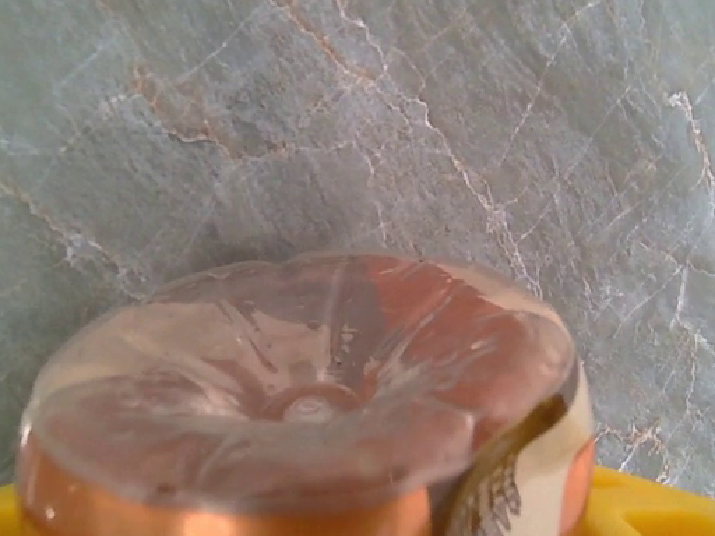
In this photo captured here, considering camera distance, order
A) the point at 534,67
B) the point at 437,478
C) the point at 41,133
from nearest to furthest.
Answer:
the point at 437,478, the point at 41,133, the point at 534,67

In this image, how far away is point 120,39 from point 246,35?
0.064 feet

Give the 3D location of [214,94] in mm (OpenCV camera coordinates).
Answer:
(-23, -28, 88)

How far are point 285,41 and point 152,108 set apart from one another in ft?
0.08

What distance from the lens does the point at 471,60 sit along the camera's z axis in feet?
0.35

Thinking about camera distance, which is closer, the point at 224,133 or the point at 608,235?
the point at 224,133

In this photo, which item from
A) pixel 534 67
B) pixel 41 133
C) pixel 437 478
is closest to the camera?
pixel 437 478

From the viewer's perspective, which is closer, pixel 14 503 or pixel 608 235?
pixel 14 503

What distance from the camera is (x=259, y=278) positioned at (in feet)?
0.29

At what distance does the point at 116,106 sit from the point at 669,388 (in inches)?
5.48

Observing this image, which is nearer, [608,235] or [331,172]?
[331,172]

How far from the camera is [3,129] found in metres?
0.08

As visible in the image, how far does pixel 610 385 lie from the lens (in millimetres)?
131

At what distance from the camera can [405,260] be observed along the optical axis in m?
0.10

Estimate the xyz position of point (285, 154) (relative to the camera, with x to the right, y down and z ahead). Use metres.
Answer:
(-0.012, -0.020, 0.094)

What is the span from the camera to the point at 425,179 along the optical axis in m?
0.10

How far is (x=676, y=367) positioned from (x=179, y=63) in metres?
0.13

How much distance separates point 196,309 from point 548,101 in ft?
0.27

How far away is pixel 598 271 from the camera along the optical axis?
125 millimetres

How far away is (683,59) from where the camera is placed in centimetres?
12.7

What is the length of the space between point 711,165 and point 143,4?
0.13m

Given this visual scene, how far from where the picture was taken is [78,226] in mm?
83

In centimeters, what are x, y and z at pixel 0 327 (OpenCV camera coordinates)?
(-5.4, 0.9, 8.0)
